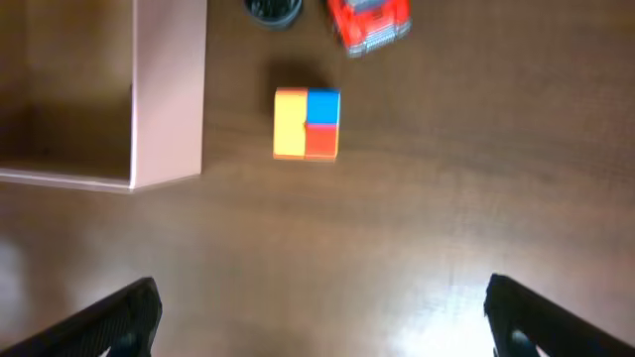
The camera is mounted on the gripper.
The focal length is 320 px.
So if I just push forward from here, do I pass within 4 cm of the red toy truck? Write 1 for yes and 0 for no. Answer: 0
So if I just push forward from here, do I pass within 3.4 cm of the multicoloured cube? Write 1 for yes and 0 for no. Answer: 1
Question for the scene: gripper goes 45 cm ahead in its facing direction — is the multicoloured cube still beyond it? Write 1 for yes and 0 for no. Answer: 0
